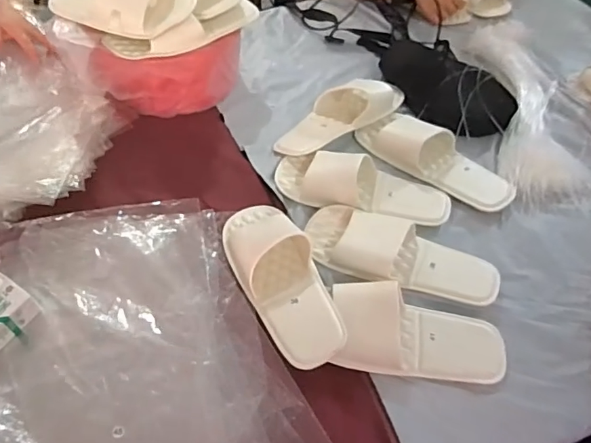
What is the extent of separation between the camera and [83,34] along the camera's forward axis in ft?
2.457

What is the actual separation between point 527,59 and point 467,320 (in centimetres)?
54.6

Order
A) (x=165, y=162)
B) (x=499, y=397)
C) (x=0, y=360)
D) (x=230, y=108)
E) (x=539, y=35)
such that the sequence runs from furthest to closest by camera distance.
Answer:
(x=539, y=35)
(x=230, y=108)
(x=165, y=162)
(x=499, y=397)
(x=0, y=360)

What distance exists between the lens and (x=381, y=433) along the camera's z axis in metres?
0.568

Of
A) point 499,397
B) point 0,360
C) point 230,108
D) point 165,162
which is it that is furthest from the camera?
point 230,108

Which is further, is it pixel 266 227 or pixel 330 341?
pixel 266 227

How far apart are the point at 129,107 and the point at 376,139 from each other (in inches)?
16.93

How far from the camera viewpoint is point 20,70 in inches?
31.87

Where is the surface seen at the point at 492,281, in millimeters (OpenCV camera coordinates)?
(260, 83, 680)

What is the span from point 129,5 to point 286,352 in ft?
1.818

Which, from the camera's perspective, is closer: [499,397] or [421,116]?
[499,397]

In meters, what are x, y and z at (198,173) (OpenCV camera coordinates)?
(-0.163, -0.079, 0.781)

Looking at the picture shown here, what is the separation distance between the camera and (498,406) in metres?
0.599

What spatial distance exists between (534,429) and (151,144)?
2.214 ft

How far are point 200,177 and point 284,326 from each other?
0.300 metres

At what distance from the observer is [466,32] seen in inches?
39.52

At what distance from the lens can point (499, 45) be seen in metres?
0.955

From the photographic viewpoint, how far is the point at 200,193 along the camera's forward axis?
755 millimetres

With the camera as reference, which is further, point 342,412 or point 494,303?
point 494,303

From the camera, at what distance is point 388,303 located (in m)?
0.607

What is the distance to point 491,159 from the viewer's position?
833mm

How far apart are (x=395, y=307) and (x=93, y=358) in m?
0.379

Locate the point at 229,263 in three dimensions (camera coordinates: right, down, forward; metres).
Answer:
(-0.097, 0.060, 0.676)
